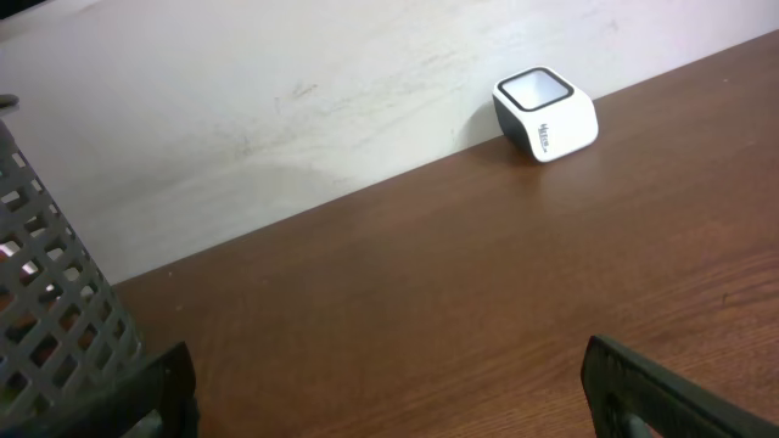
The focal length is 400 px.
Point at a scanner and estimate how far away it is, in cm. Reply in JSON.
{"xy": [544, 114], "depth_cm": 47.8}
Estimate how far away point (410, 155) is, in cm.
62.8
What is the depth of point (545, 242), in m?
0.371
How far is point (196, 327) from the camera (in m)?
0.451
